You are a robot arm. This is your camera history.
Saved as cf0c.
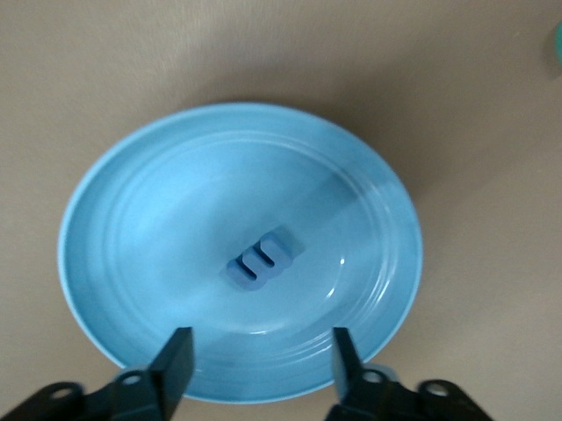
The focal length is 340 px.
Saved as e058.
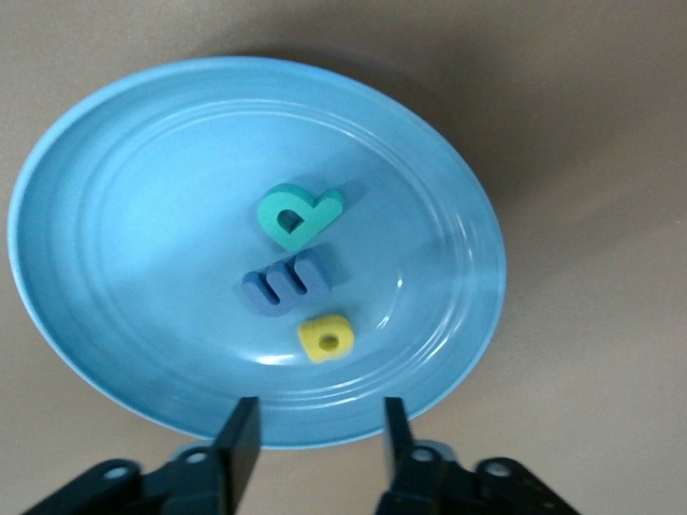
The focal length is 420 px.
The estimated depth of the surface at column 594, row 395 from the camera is 25 cm.
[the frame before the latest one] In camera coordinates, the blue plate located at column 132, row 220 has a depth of 18 cm.
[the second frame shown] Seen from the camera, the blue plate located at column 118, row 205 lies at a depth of 16 cm.
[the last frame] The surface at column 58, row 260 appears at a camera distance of 17 cm.
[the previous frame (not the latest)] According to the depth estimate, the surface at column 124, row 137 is 18 cm from the camera.
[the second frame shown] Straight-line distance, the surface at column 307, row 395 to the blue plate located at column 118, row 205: 13 cm.
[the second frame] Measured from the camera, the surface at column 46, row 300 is 17 cm away.
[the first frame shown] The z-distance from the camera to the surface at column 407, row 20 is 16 cm.
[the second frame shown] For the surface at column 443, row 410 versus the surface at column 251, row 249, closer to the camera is the surface at column 251, row 249.
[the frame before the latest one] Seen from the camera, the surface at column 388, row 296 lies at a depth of 21 cm.
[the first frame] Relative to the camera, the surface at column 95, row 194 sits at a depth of 16 cm.
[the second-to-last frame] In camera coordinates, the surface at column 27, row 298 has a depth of 21 cm.
